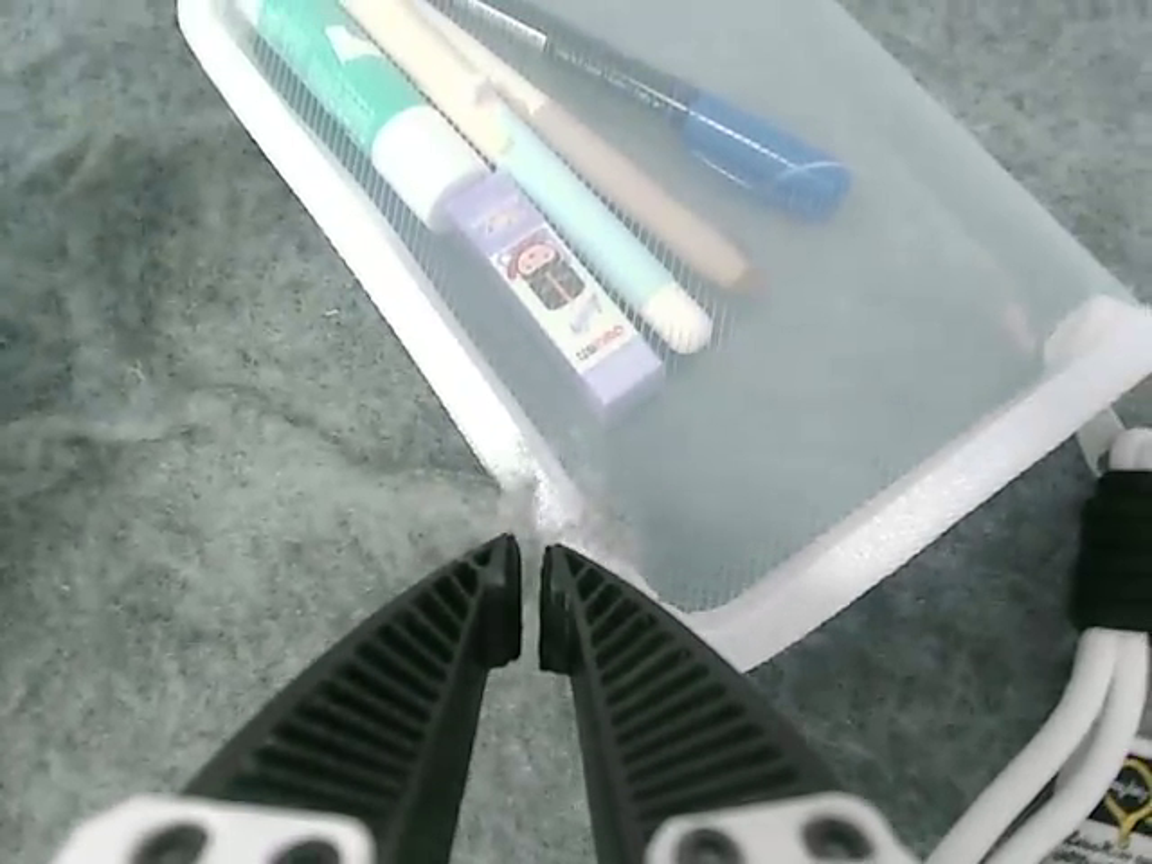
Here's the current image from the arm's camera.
Looking at the lavender eraser, how wide is it?
Answer:
For the lavender eraser, the width is 1.7 cm.
Next: overall length of the lavender eraser.
Answer:
Judging from the image, the lavender eraser is about 6.4 cm long.
Quick one: depth of the beige pencil at pixel x=618, y=179?
Answer:
The beige pencil at pixel x=618, y=179 appears at a camera distance of 20.3 cm.
